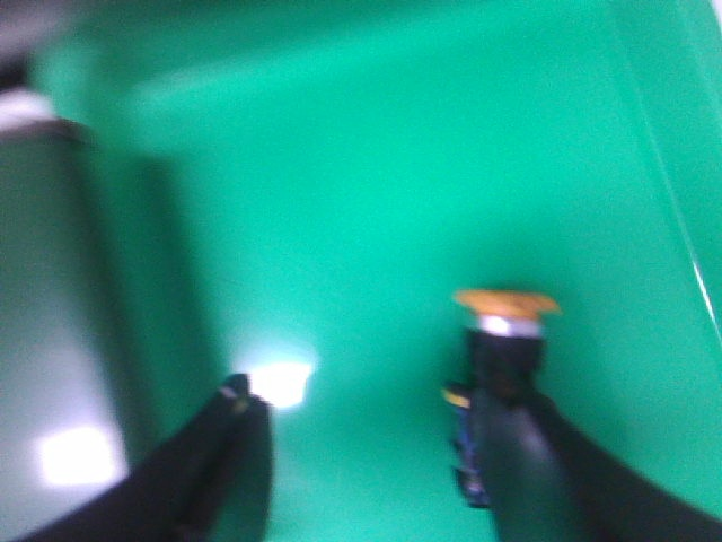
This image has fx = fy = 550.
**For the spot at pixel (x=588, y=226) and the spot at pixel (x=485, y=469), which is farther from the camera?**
The spot at pixel (x=588, y=226).

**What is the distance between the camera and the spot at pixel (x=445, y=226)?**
About 24.0 cm.

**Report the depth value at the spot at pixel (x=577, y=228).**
About 23.9 cm.

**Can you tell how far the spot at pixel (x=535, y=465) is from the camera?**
About 7.6 cm.

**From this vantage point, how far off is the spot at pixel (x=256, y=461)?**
About 7.9 cm.

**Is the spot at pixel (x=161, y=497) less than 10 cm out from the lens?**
Yes.

